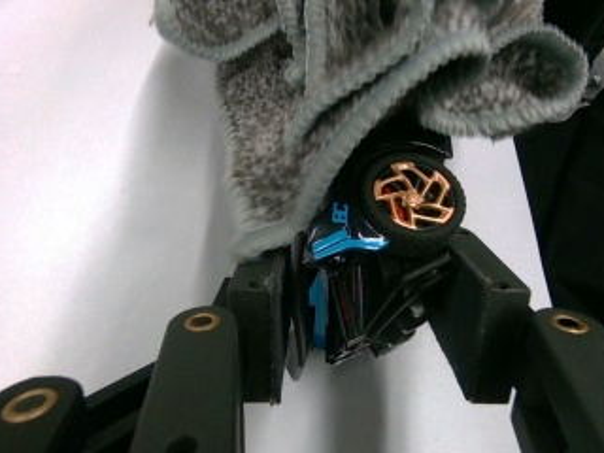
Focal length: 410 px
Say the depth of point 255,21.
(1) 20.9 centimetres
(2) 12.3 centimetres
2
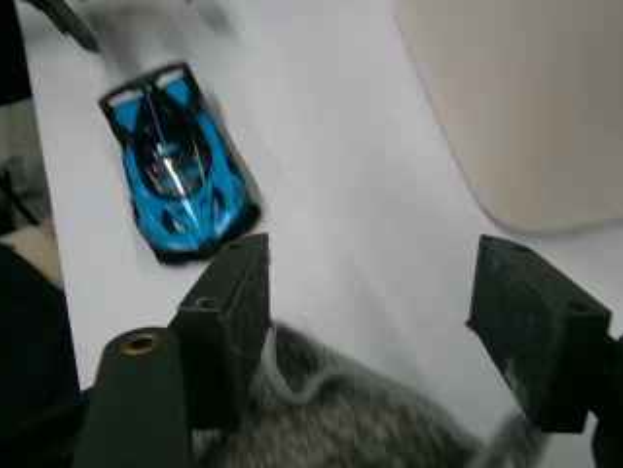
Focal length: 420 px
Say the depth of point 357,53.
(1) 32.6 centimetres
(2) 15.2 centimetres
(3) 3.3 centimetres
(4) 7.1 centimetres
1
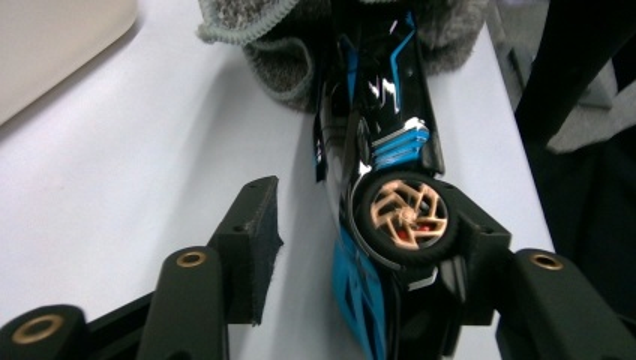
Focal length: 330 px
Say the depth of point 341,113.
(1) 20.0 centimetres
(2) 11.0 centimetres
2
